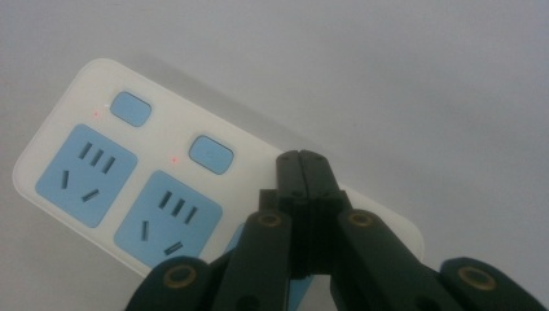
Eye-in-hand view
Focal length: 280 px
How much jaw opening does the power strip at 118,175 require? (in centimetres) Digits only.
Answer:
6.9
